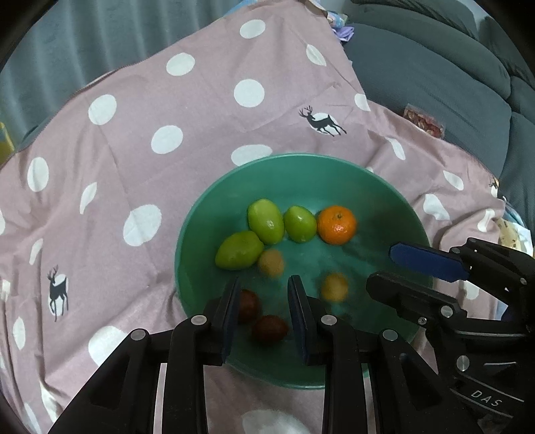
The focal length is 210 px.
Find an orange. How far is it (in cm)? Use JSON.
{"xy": [337, 222], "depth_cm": 20.2}
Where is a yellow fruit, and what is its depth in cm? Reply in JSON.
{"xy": [335, 288], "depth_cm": 18.0}
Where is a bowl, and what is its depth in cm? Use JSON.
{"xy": [314, 183], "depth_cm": 22.0}
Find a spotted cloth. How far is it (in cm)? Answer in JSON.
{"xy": [97, 201], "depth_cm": 27.5}
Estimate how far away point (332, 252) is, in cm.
21.9
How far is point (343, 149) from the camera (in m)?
0.347
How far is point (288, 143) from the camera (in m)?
0.349
